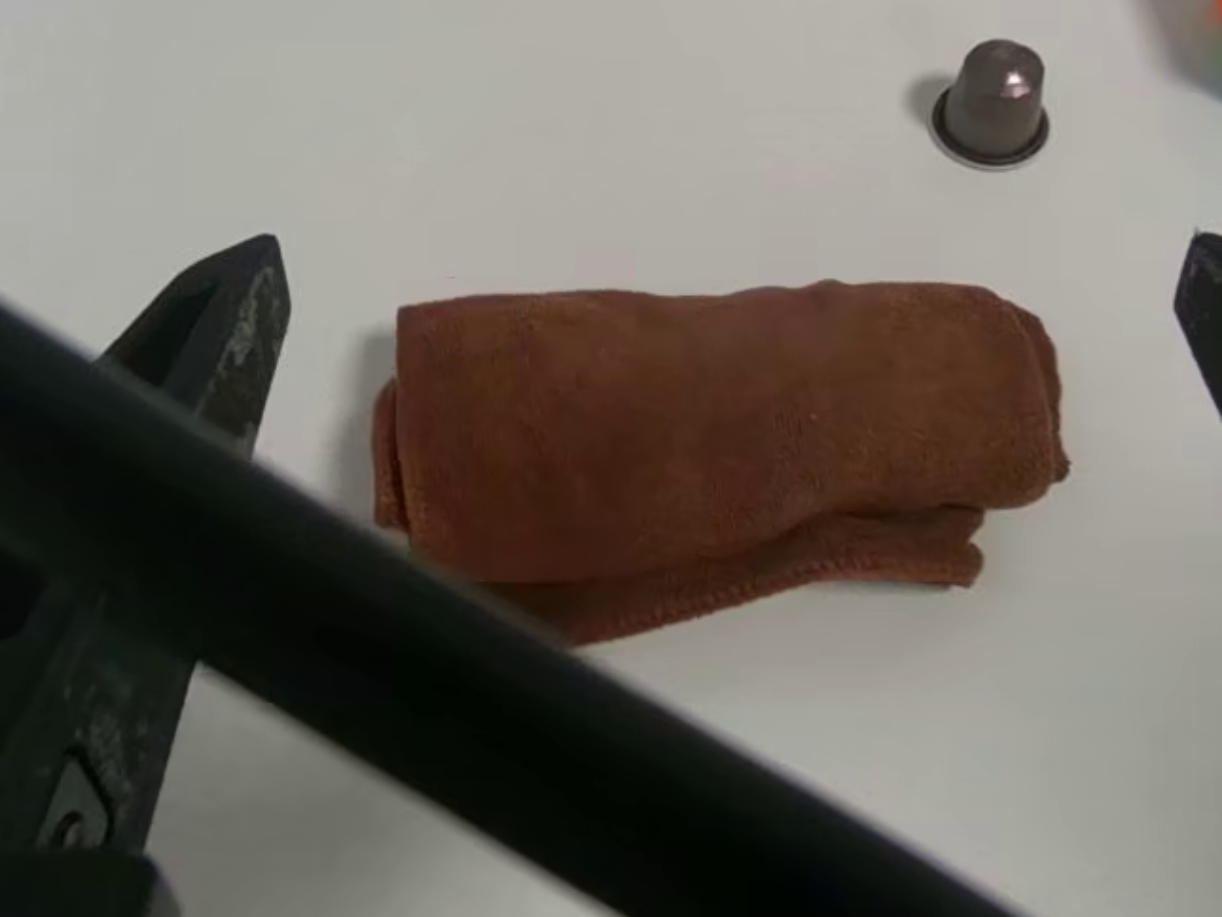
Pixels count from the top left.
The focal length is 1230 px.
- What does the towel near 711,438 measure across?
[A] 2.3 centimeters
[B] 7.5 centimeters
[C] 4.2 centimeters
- B
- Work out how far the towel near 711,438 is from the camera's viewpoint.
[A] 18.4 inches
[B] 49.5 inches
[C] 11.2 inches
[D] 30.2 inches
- C
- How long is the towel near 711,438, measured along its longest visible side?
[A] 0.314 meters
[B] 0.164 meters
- B
